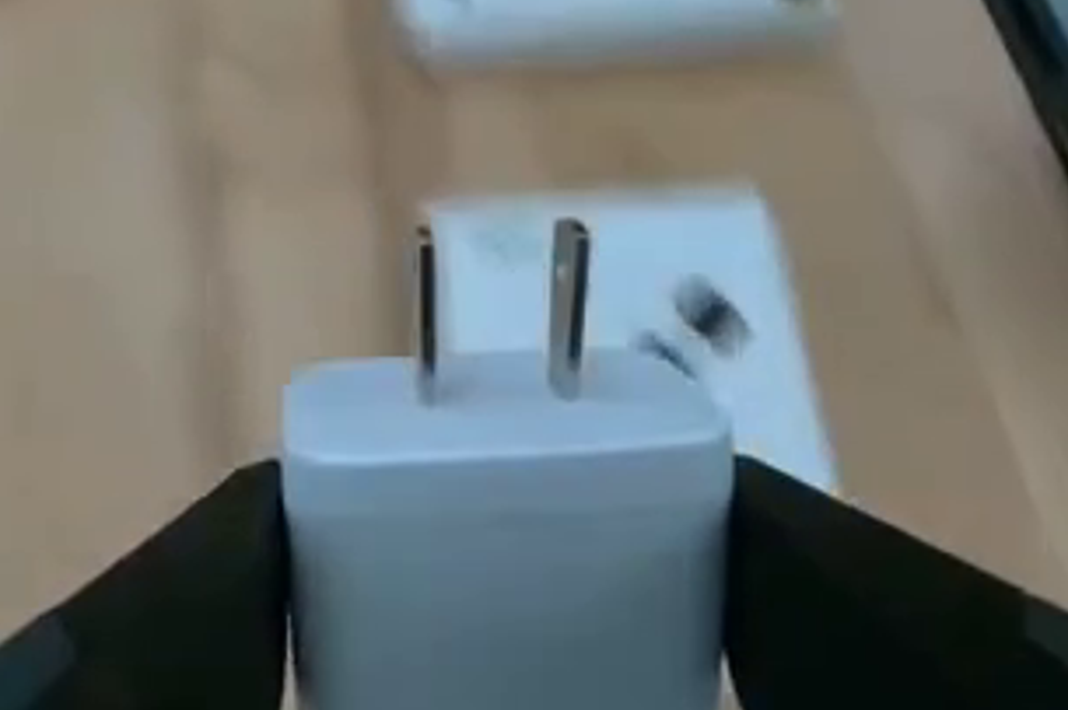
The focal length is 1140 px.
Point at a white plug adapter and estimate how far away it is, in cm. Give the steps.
Position in the image: (502, 477)
Endpoints: (292, 559), (723, 559)
Size in pixels = 723 − 292 = 431 px
True size ≈ 3.6 cm
Depth = focal length × true size / size in pixels = 1140 × 3.6 / 431 = 9.5 cm
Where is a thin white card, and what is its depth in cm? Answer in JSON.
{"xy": [691, 250], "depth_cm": 27.0}
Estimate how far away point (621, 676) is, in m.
0.10
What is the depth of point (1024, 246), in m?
0.29
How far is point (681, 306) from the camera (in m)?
0.26
